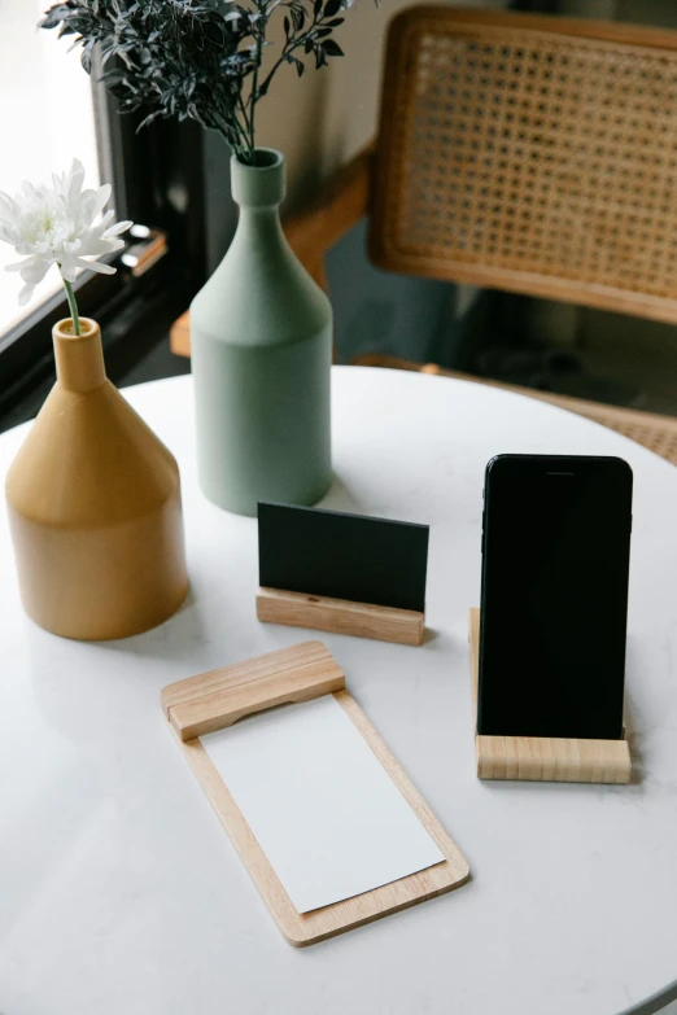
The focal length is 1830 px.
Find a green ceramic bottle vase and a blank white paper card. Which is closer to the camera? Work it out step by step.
Green ceramic bottle vase: at (261, 361), depth ≈ 94.0 cm
Blank white paper card: at (320, 804), depth ≈ 83.3 cm
Depths: 83.3 < 94.0
Closer to the camera: blank white paper card
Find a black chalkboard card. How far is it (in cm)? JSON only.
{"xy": [341, 571], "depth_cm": 91.5}
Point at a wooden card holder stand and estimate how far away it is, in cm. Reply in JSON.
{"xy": [271, 691], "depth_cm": 87.9}
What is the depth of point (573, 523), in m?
0.846
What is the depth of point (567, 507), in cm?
84.5
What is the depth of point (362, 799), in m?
0.835
